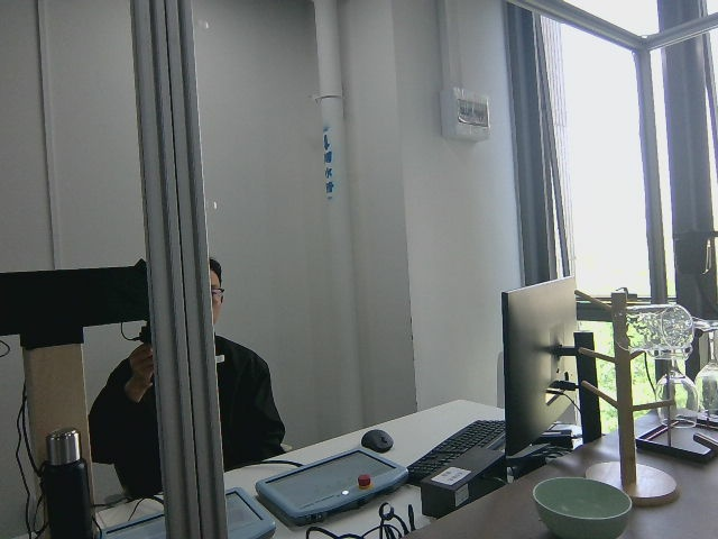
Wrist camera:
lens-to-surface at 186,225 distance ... 0.58 metres
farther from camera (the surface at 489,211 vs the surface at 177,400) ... The surface at 489,211
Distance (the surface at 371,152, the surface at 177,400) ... 2.27 metres
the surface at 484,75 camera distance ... 3.01 metres
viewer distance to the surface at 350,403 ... 2.81 metres
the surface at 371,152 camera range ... 2.69 metres
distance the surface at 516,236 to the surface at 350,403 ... 1.42 metres
